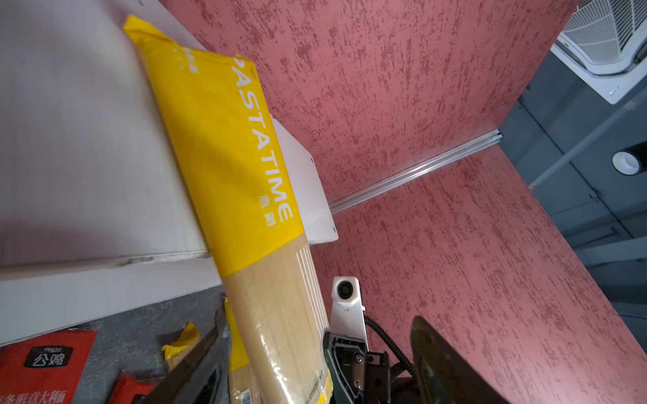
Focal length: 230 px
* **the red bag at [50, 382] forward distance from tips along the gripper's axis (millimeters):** 94
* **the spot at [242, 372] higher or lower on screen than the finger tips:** lower
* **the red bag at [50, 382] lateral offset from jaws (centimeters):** 31.9 left
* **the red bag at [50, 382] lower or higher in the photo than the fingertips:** lower
